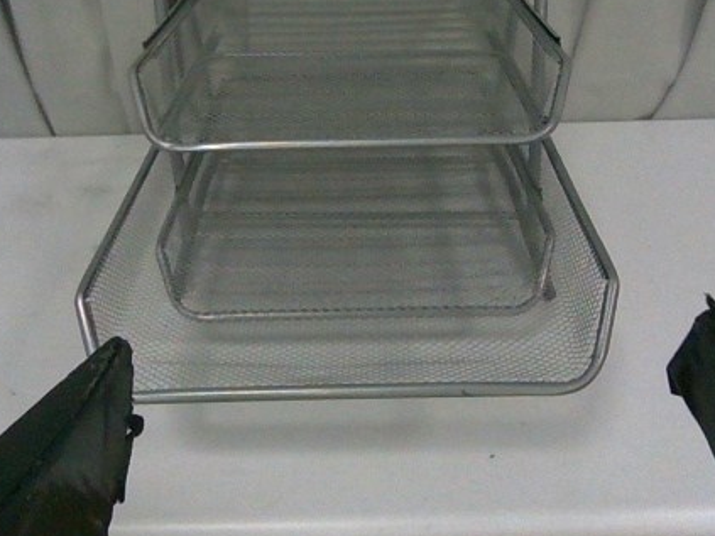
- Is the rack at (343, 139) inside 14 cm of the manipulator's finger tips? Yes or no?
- No
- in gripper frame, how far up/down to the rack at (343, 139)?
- Down: 8.2 cm
